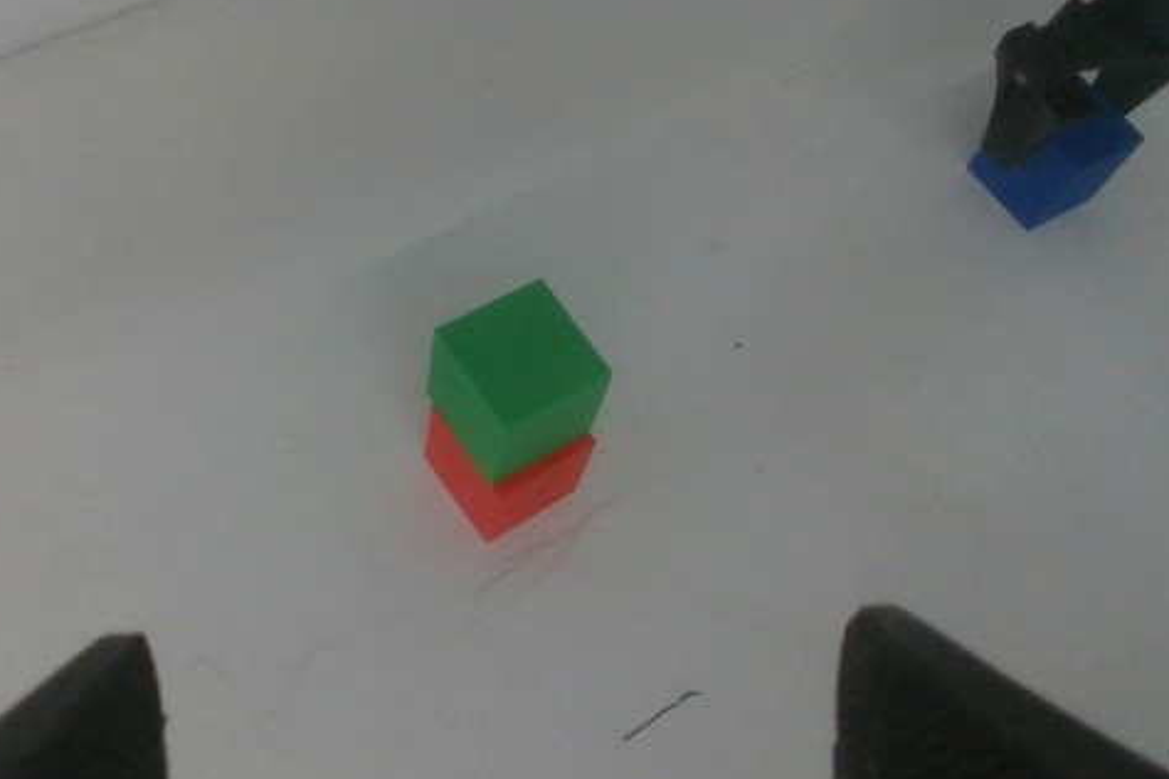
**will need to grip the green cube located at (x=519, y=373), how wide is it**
About 2.5 in across.

